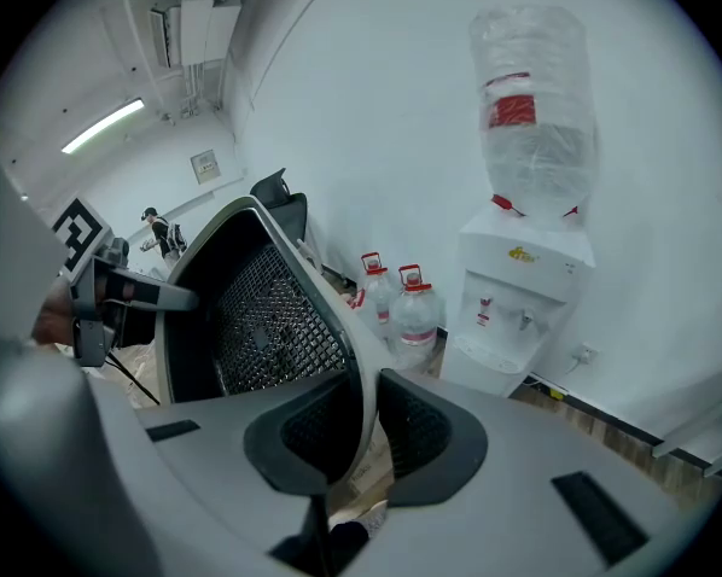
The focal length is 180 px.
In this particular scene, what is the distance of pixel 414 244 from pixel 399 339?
20.57 inches

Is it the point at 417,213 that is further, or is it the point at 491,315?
the point at 417,213

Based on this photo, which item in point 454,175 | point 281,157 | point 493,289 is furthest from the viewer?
point 281,157

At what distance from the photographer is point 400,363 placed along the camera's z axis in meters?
1.00

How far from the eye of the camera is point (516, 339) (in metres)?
0.41

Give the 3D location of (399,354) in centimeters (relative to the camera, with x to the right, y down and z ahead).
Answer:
(22.1, 38.9, 102.7)

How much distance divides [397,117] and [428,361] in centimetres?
123.2

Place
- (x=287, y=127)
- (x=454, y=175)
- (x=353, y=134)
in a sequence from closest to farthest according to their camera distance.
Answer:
(x=454, y=175)
(x=353, y=134)
(x=287, y=127)

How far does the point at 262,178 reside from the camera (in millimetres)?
2146

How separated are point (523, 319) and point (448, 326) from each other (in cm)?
67.6

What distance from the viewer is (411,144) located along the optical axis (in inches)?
23.36

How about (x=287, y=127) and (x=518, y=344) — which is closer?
(x=518, y=344)

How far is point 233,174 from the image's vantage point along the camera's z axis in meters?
2.70

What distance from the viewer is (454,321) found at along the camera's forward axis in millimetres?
559

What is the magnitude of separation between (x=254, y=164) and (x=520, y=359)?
11.139 feet

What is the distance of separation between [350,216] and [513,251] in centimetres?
103.7

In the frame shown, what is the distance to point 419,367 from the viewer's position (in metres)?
0.98

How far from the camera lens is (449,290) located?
859 millimetres

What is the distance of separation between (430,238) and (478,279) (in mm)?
434

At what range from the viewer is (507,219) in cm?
32.9

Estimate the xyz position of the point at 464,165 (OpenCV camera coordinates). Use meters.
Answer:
(0.355, -0.422, 0.499)

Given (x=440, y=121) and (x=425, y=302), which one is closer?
(x=440, y=121)

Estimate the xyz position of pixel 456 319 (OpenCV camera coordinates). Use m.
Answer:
(0.311, 0.102, 0.547)
